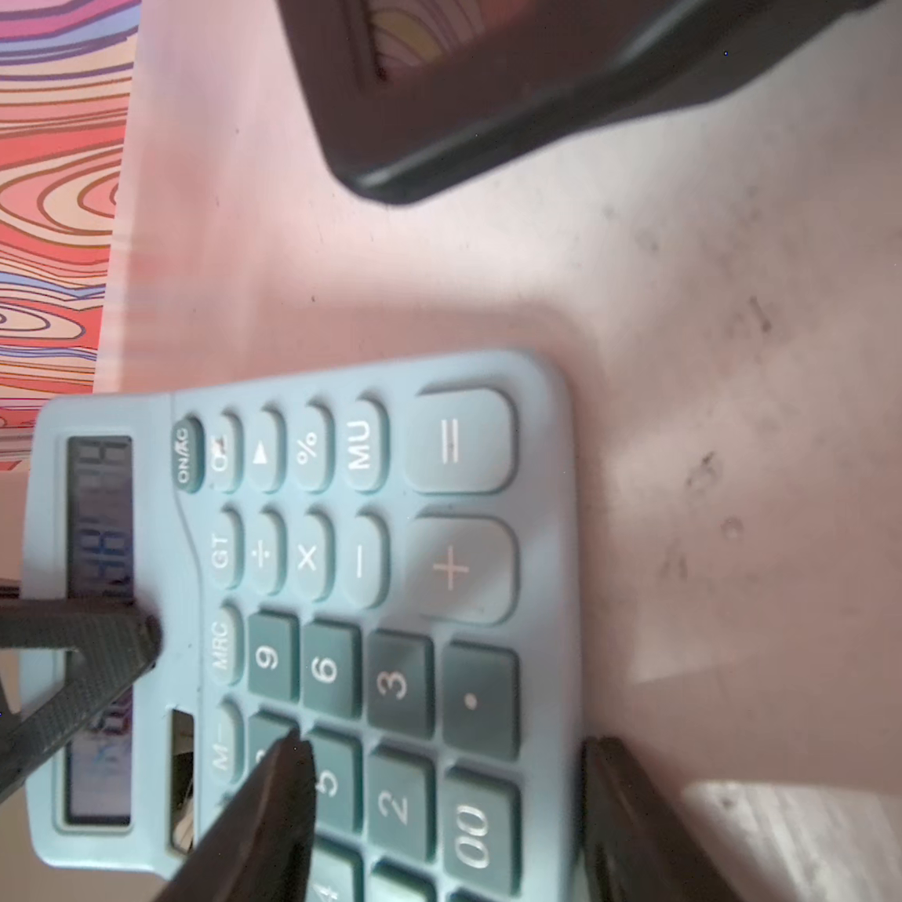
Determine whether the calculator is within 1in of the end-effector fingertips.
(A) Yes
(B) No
(B) No

